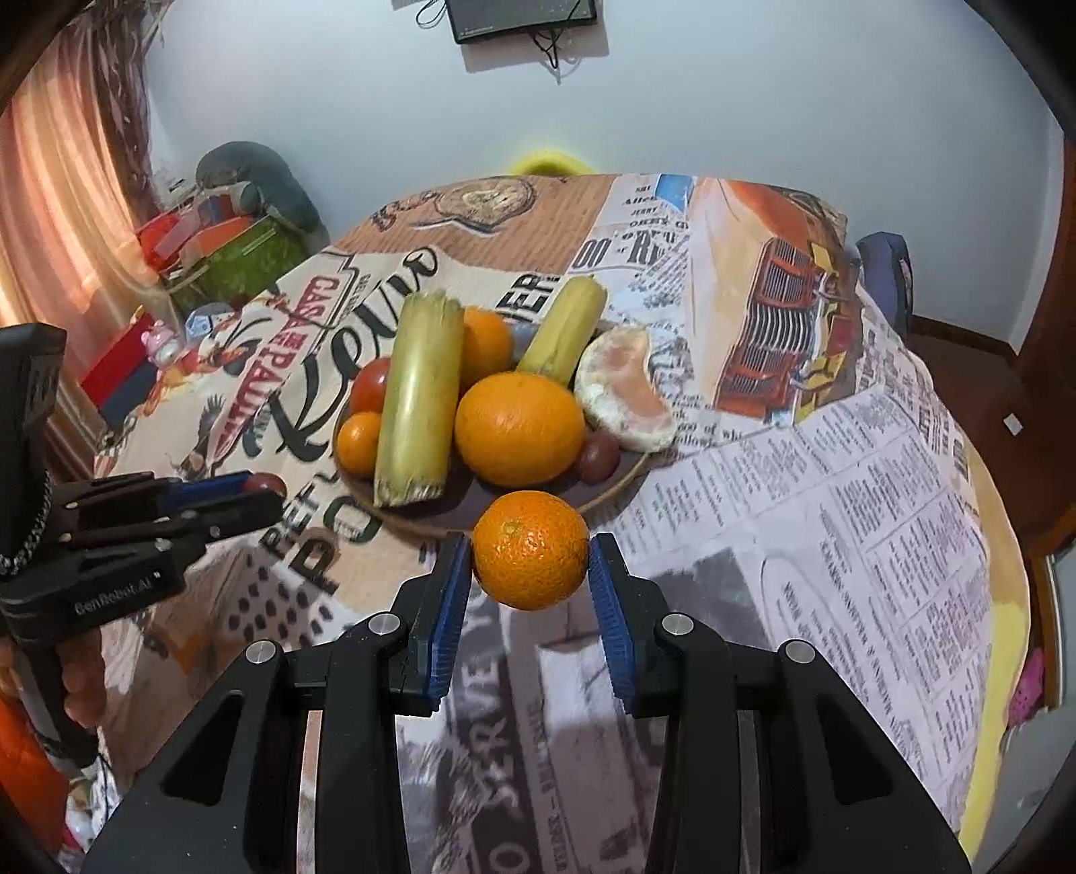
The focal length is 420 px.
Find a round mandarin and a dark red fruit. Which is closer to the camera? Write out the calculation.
Round mandarin: at (530, 559), depth ≈ 11.1 cm
Dark red fruit: at (599, 456), depth ≈ 19.7 cm
Comparison: 11.1 < 19.7
Closer to the camera: round mandarin
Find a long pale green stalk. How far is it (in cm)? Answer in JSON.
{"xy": [419, 397], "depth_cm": 18.8}
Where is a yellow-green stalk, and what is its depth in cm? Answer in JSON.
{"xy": [563, 327], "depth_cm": 25.3}
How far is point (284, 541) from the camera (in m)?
0.216
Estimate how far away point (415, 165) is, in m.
1.109
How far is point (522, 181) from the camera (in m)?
0.498
